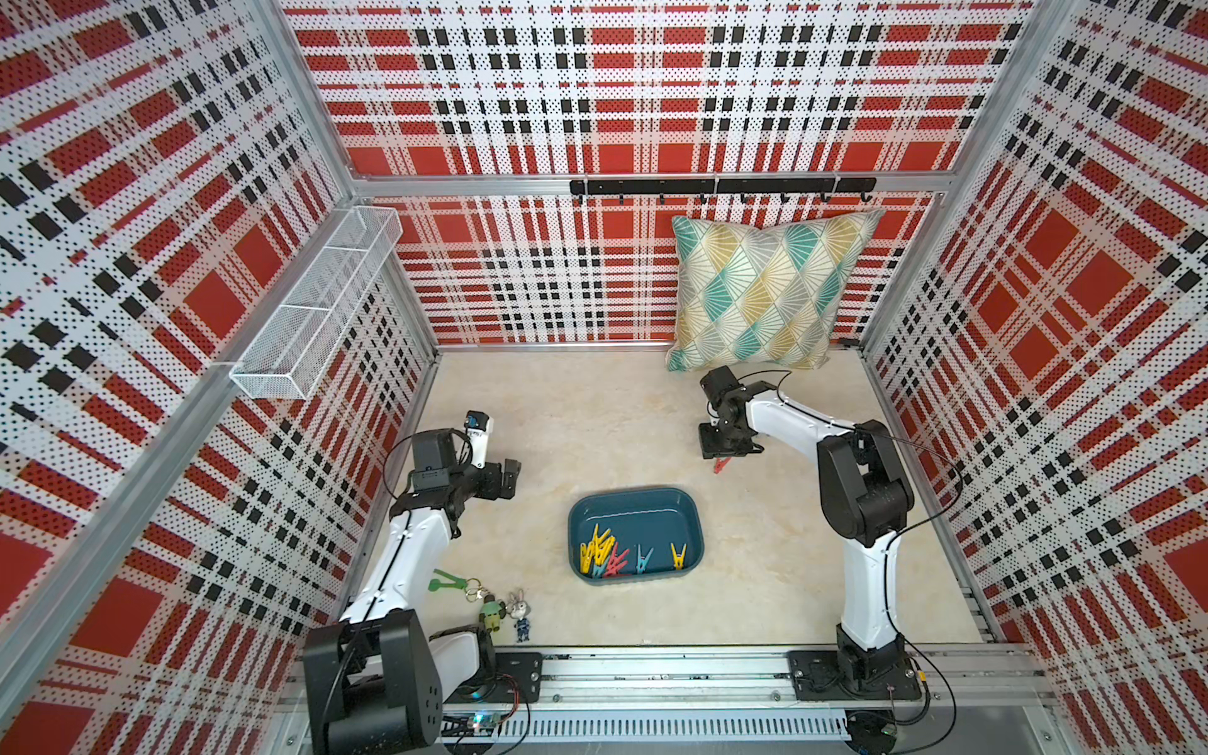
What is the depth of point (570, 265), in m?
1.105
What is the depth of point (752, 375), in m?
0.947
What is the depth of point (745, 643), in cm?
79.0
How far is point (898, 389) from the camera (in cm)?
115.2
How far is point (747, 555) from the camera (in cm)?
89.1
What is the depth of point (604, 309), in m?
1.222
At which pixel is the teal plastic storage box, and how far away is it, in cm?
(671, 514), 93.3 cm
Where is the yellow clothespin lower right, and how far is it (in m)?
(678, 559), 0.866 m
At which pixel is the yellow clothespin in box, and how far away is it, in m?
(598, 550), 0.867 m
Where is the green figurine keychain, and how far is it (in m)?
(494, 610), 0.807 m
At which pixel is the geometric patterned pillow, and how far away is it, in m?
(768, 295), 0.956 m
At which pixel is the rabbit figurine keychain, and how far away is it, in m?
(519, 609), 0.797 m
